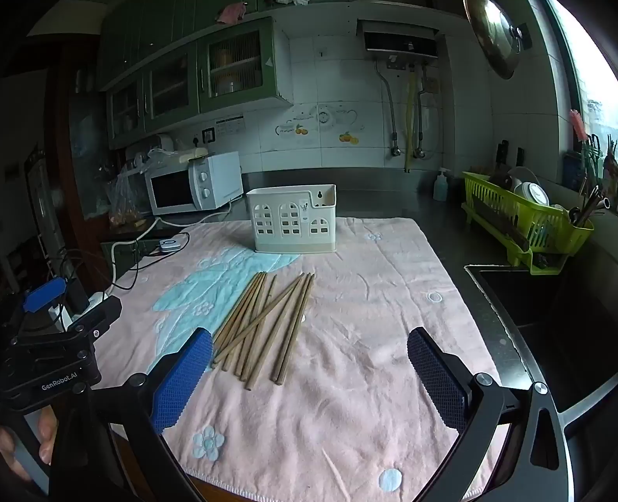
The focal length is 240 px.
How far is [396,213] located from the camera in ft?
2.74

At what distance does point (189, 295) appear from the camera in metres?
0.42

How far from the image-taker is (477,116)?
81.1 cm

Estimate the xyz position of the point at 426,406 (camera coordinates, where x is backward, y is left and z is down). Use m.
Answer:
(-0.198, -0.129, 0.167)

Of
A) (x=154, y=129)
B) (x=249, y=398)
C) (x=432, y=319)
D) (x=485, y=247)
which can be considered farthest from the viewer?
(x=154, y=129)

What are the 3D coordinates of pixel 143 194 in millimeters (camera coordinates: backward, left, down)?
(-1146, 972, -346)

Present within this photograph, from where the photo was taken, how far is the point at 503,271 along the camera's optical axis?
0.44 m

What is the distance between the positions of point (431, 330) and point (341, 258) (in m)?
0.26

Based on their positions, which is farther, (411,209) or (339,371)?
(411,209)

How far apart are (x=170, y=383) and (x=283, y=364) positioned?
0.23 meters

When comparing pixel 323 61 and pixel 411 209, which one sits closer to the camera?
pixel 411 209

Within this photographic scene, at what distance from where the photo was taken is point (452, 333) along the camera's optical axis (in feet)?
0.94

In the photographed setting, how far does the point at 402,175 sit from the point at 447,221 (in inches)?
19.87

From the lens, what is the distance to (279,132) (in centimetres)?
117.4

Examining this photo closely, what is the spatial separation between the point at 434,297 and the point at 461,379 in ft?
1.13

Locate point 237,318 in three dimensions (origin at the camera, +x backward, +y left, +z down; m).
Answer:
(-0.352, 0.112, 0.104)

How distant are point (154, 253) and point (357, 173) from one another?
3.321 ft

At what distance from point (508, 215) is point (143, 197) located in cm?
166.7

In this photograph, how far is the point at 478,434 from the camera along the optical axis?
38 millimetres

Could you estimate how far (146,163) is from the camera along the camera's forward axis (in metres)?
0.97

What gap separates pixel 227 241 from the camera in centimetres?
65.3

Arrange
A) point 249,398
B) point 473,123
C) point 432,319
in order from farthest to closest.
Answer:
point 473,123, point 432,319, point 249,398

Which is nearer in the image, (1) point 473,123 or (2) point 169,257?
(2) point 169,257
